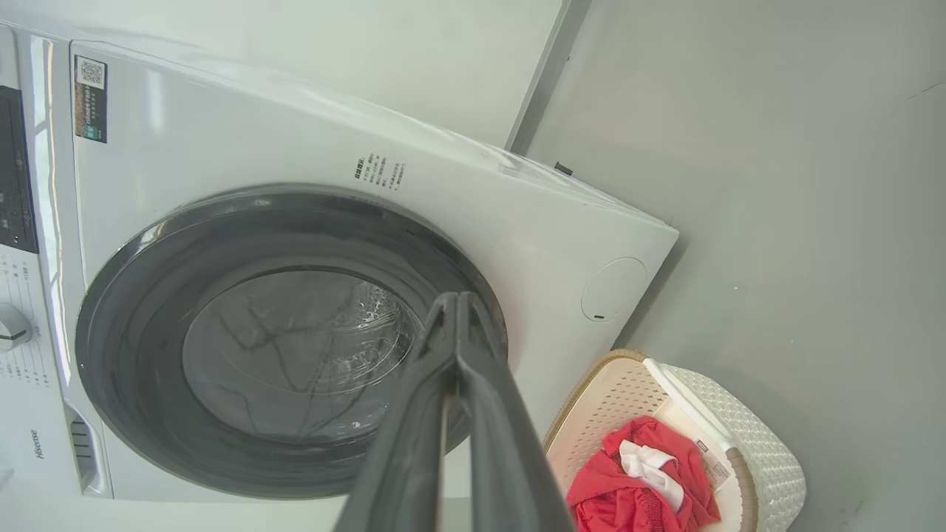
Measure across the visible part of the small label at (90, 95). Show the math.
True size ~ 6.4 cm
Opposite edges: (90, 60), (90, 139)
Apparent size = 139 - 60 = 79 px
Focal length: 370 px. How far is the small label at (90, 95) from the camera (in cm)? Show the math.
Depth = focal length * true size / apparent size = 370 * 6.4 / 79 = 30.0 cm
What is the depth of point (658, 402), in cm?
51.2
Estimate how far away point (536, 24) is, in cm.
87.4
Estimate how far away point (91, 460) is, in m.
0.465
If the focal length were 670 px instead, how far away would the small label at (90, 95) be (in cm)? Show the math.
Depth = focal length * true size / apparent size = 670 * 6.4 / 79 = 54.3 cm
